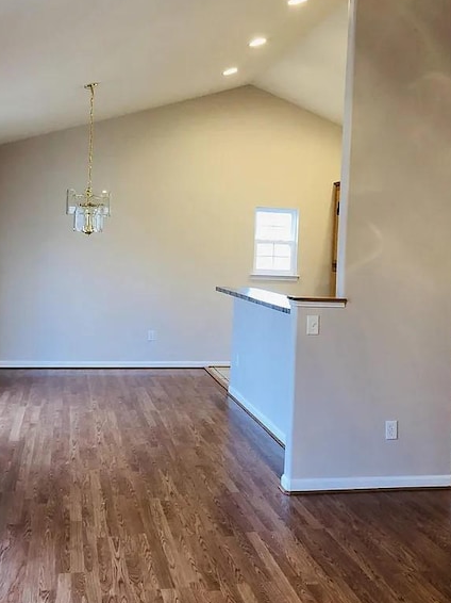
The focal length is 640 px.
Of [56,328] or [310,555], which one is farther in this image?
[56,328]

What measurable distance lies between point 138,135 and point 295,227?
215cm

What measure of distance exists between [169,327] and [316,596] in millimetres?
5017

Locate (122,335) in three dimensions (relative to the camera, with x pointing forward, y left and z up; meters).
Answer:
(7.40, 1.18, -0.38)

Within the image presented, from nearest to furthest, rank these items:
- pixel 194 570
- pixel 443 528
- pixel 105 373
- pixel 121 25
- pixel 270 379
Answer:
1. pixel 194 570
2. pixel 443 528
3. pixel 121 25
4. pixel 270 379
5. pixel 105 373

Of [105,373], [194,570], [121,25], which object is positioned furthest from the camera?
[105,373]

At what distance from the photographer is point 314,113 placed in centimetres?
763

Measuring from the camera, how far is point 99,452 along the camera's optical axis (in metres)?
4.43

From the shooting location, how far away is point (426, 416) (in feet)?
12.9

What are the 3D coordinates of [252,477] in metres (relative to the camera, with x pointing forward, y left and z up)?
(4.02, -0.17, -1.09)

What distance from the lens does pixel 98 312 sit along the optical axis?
24.0 ft

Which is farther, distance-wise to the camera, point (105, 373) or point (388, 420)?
point (105, 373)

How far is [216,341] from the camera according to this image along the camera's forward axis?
25.0 feet

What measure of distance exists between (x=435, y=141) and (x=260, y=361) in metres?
2.33

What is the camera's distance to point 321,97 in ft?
22.9

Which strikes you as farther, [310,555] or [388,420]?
[388,420]

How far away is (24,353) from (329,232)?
3.84m

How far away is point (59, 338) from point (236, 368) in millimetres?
2328

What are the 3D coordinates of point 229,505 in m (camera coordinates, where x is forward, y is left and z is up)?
(3.57, -0.02, -1.12)

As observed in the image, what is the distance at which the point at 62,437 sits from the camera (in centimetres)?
475

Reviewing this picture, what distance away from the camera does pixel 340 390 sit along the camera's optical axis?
3.83 meters

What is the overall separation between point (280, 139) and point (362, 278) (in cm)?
422

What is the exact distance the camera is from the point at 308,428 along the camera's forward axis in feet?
12.5
